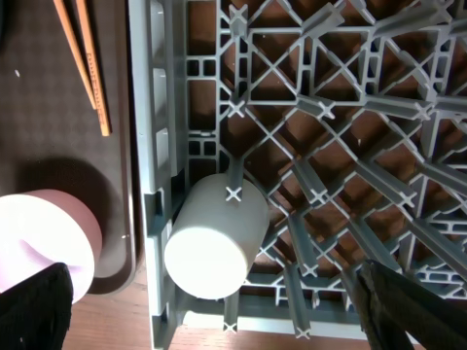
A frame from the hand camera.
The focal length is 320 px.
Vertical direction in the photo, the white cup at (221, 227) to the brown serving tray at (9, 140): up.
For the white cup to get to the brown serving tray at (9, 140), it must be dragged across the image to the left.
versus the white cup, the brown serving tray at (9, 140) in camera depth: farther
